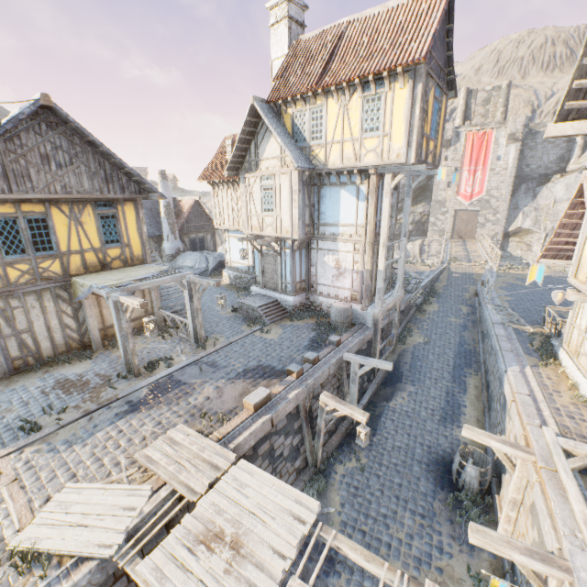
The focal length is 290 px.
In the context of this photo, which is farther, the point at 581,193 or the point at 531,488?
the point at 581,193

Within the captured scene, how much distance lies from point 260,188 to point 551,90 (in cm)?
9008

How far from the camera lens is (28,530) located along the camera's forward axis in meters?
5.36

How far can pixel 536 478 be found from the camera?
20.6 feet

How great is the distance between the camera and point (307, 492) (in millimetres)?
9477

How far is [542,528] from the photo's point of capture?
561 cm

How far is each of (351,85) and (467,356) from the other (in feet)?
45.6

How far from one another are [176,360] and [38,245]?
6.21 meters

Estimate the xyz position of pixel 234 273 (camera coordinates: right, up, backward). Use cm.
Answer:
(-413, 138, -2047)

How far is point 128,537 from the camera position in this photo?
17.2 ft

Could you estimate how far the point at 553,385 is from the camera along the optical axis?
9336 millimetres

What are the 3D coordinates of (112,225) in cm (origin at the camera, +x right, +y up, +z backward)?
(-739, 279, -1198)

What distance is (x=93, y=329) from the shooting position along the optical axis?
11711 millimetres

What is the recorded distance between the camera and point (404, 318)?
1848cm

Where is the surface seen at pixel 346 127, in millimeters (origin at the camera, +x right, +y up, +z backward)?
(2096, 6579, -11664)

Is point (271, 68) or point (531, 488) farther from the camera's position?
point (271, 68)

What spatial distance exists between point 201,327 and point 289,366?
14.0 ft

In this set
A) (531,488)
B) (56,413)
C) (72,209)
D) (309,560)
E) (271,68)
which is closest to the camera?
(531,488)

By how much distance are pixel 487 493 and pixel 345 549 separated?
23.8 feet

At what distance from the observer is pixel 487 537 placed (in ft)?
16.8

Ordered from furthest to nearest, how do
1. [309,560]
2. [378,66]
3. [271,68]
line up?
1. [271,68]
2. [378,66]
3. [309,560]

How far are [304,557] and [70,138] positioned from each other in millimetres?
13632

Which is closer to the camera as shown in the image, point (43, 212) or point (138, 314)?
point (43, 212)
